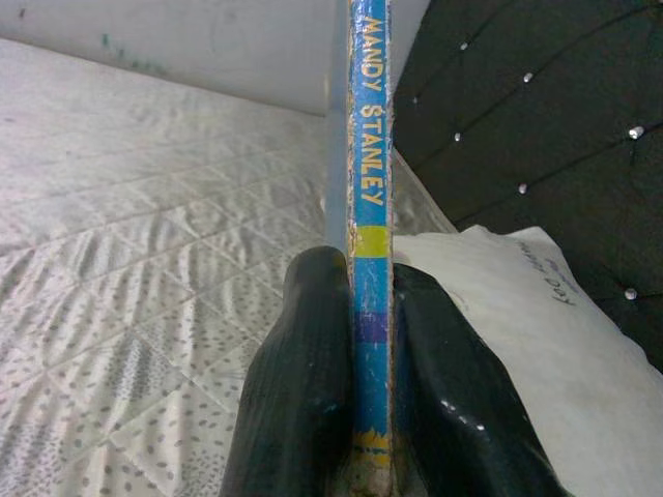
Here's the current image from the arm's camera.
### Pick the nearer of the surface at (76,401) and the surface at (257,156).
surface at (76,401)

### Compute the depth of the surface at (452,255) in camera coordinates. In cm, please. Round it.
63

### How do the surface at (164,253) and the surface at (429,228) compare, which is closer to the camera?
surface at (164,253)

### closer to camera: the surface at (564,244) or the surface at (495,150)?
surface at (564,244)

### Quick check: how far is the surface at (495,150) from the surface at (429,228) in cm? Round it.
22

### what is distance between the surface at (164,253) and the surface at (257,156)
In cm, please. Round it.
43

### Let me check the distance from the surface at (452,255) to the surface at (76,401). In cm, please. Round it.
50

